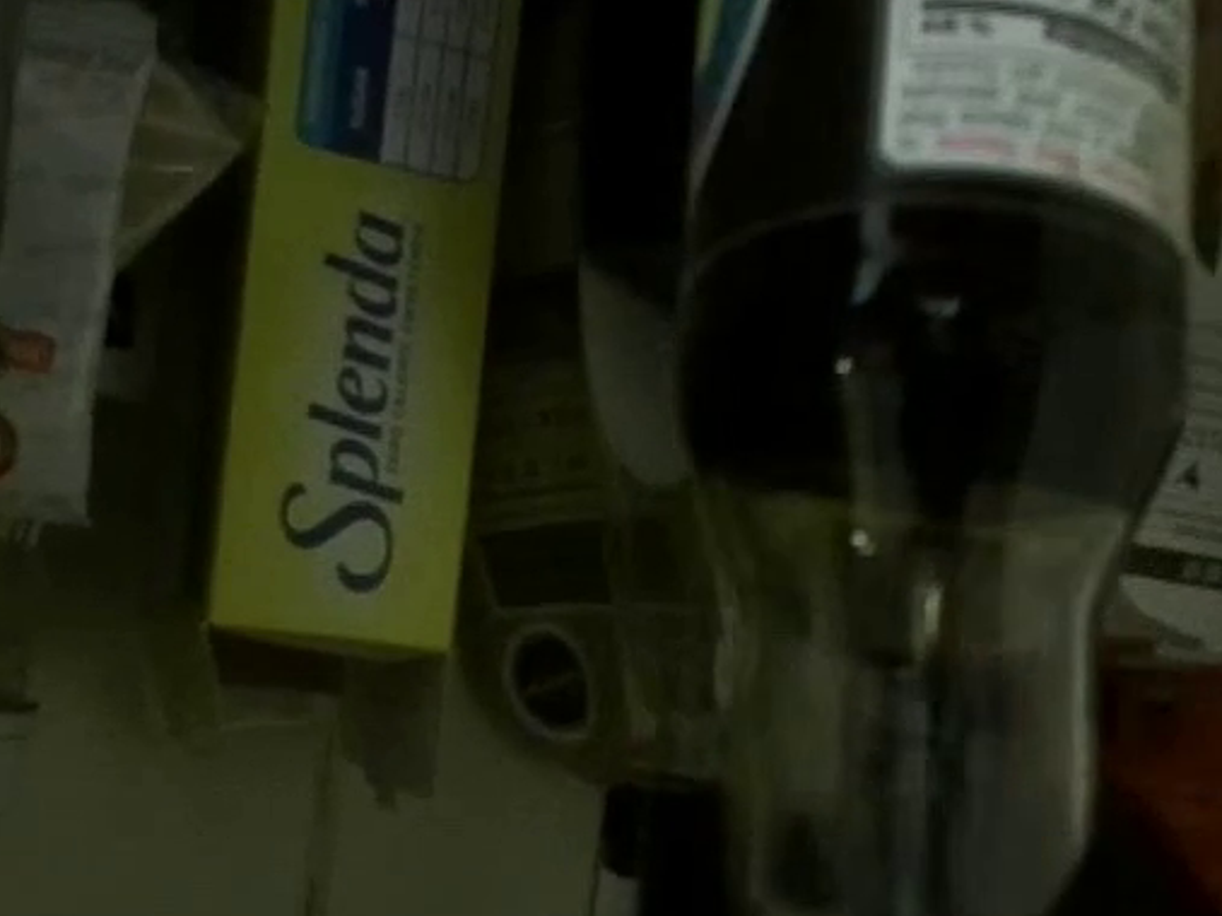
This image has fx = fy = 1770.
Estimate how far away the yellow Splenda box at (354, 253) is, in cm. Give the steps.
True size ~ 4.7 cm
Opposite edges: (243, 241), (492, 270)
Size in pixels = sqrt((492 - 243)**2 + (270 - 241)**2) = 251 px
Depth = focal length * true size / size in pixels = 1770 * 4.7 / 251 = 33.1 cm
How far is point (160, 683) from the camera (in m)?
0.398
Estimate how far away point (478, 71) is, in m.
0.326
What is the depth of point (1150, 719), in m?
0.389
